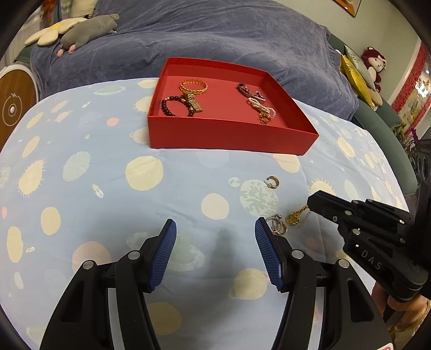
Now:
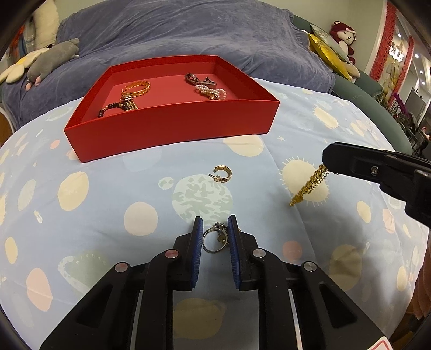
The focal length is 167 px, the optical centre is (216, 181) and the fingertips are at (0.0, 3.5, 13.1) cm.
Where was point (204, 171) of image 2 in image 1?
[260, 178]
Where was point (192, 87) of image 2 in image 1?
[244, 98]
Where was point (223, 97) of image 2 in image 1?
[273, 116]
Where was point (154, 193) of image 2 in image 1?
[226, 188]
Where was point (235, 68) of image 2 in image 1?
[282, 90]
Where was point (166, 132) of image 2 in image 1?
[231, 141]
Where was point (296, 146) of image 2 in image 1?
[321, 170]
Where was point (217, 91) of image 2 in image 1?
[268, 109]
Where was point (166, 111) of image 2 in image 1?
[234, 126]
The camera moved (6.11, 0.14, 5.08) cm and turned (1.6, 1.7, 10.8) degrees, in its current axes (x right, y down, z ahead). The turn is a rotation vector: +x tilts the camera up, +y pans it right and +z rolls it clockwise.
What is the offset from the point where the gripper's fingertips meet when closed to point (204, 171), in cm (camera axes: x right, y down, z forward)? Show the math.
In image 1: (260, 178)
Lens distortion: small
Corrected for the turn = (260, 178) rotated by (-1.6, -1.7, -10.8) degrees = (254, 175)
Parallax in x = 254 - 204 = 50 px
Pixels from centre = 254 - 216 = 38 px
Depth = (focal length * move right - pixels from centre * move ahead) / parallax = (167 * 6.11 - 38 * 5.08) / 50 = (1020.37 - 193.04) / 50 = 827.33 / 50 = 16.5 cm
Right of the camera = (x - centre x) * depth / focal length = (204 - 216) * 16.5 / 167 = -1.2 cm
Down from the camera = (y - centre y) * depth / focal length = (171 - 181) * 16.5 / 167 = -1.0 cm
From the fingertips = (right, down, depth) - fingertips = (-1.2, -1.0, 16.5) - (0.0, 3.5, 13.1) = (-1.2, -4.5, 3.4) cm
If I closed now, would that point be between the fingertips? no
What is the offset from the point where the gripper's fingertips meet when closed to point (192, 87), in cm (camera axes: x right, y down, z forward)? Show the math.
In image 1: (244, 98)
Lens distortion: too large to triangulate
Estimated depth ~ 27.4 cm
Right of the camera ~ -4.5 cm
Down from the camera ~ -17.3 cm
From the fingertips = (right, down, depth) - fingertips = (-4.5, -17.3, 27.4) - (0.0, 3.5, 13.1) = (-4.5, -20.8, 14.3) cm
If I closed now, would that point be between the fingertips? no
